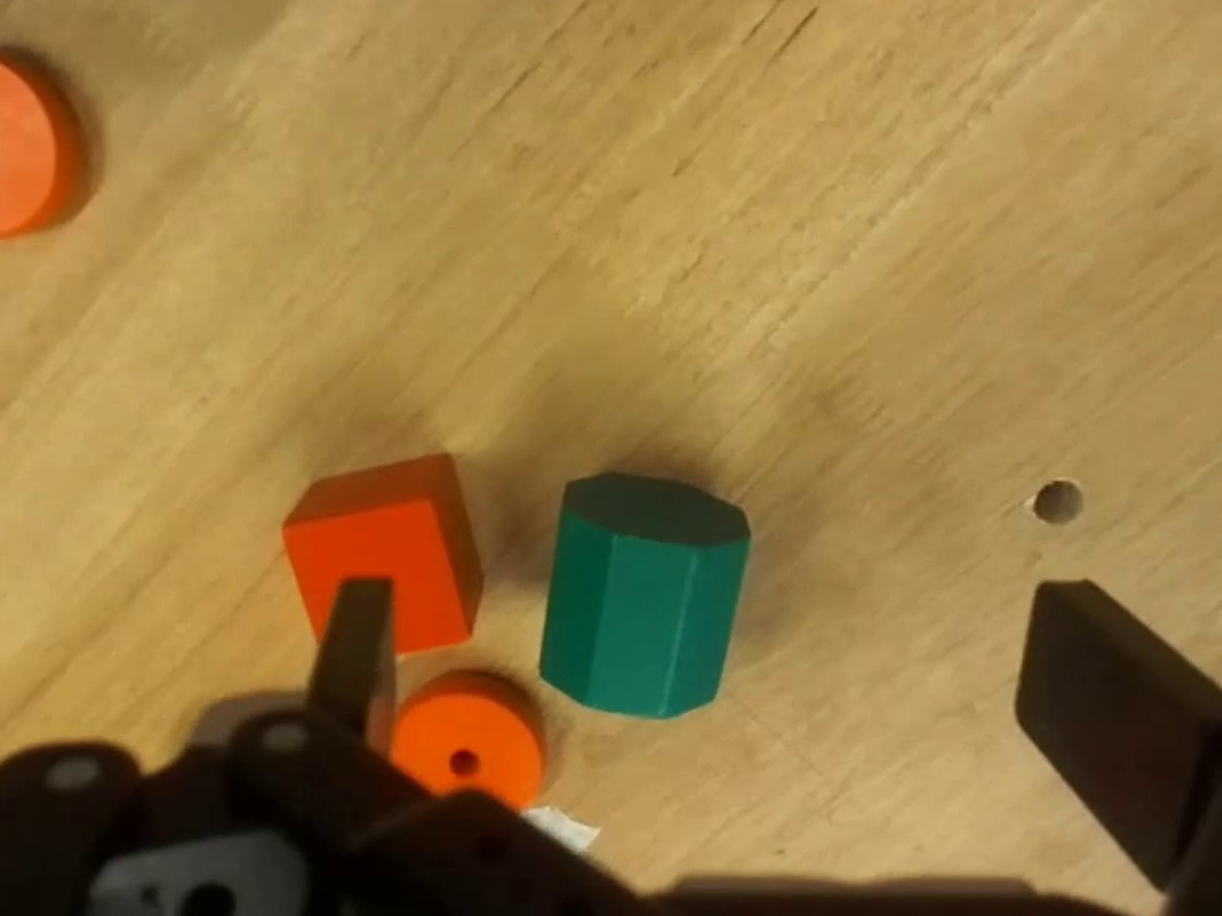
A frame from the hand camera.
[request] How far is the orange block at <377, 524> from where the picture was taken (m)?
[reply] 0.233 m
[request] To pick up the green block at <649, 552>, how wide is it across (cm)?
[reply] 3.6 cm
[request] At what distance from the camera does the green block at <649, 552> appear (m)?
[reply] 0.220 m
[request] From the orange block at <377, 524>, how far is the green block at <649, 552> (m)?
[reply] 0.054 m
